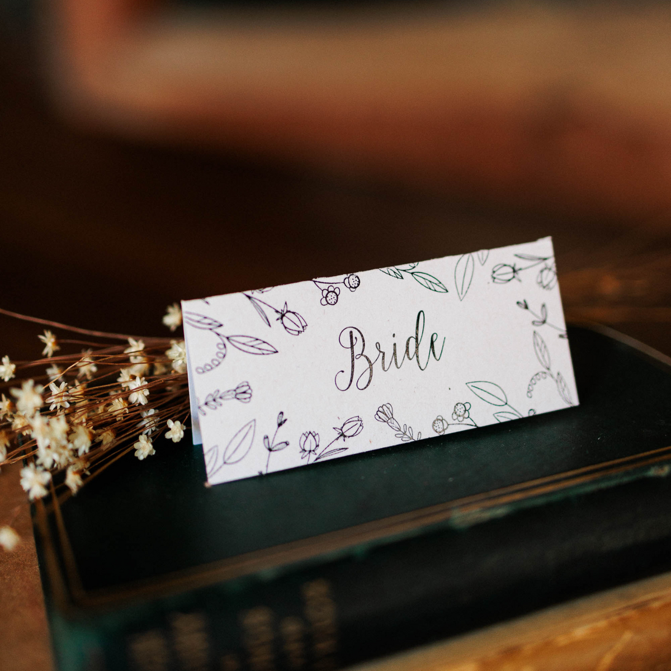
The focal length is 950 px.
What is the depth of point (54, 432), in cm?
20.0
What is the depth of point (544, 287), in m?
0.234
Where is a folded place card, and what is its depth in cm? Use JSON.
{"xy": [375, 358], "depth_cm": 21.8}
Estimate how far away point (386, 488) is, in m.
0.208
